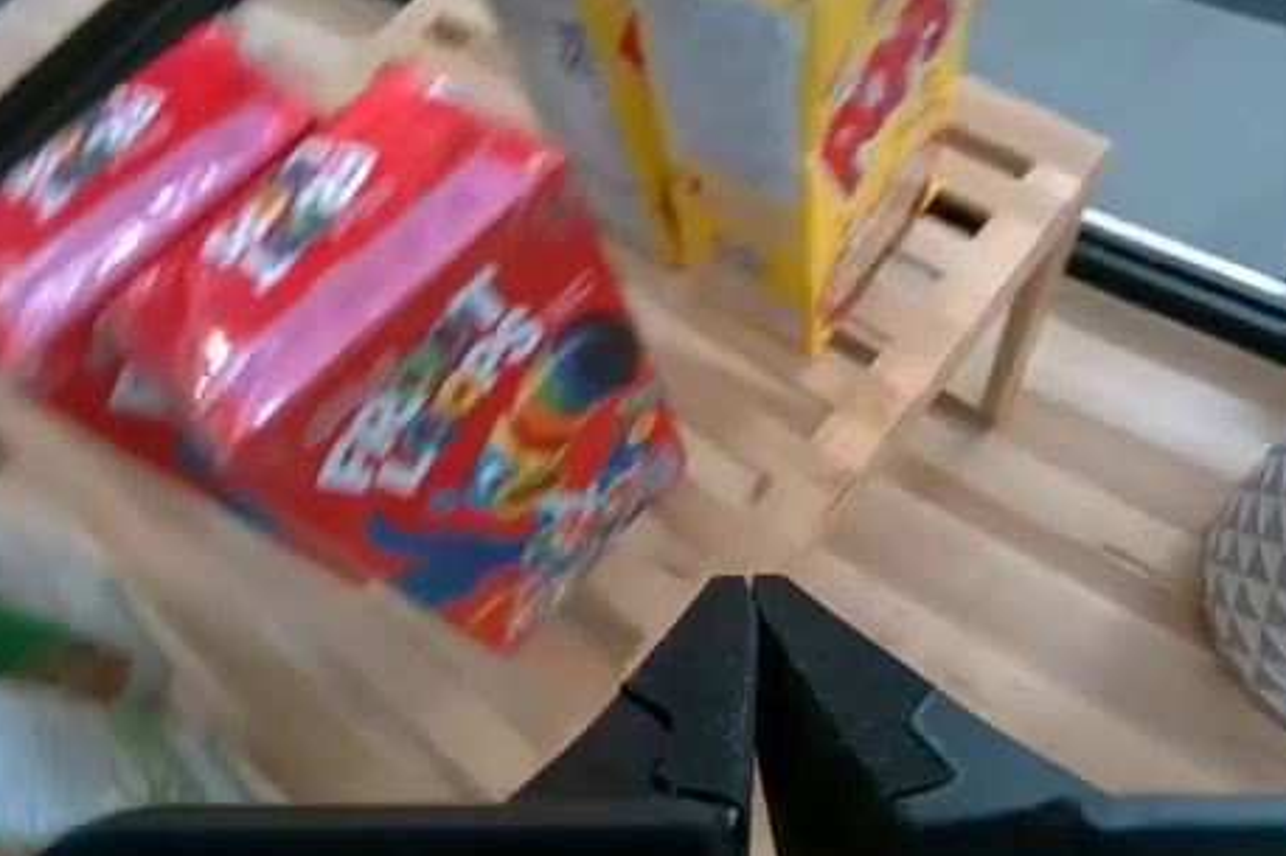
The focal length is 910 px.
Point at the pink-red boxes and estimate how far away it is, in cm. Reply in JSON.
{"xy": [431, 399], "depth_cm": 15.8}
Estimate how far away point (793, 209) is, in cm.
20.3
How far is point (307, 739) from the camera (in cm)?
23.8
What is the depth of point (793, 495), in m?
0.25
